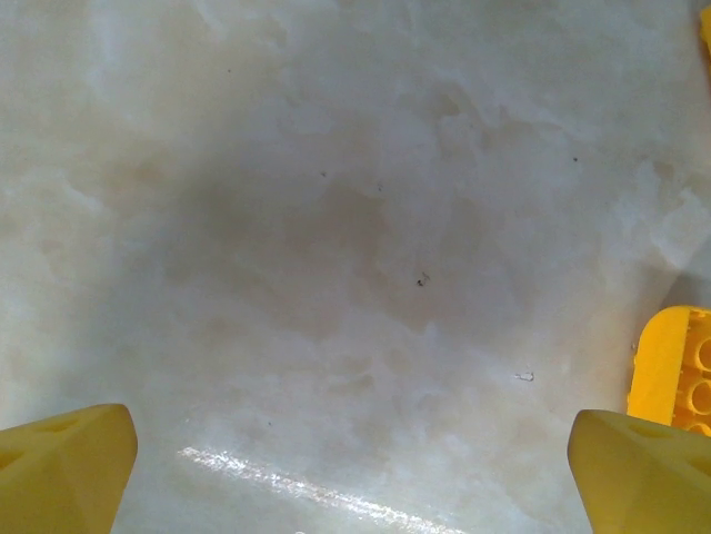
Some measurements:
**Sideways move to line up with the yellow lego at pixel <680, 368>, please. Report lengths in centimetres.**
11.9 right

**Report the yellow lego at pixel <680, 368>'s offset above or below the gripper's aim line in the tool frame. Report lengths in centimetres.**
2.9 down

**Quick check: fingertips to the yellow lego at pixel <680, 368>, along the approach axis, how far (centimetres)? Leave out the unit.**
5.7

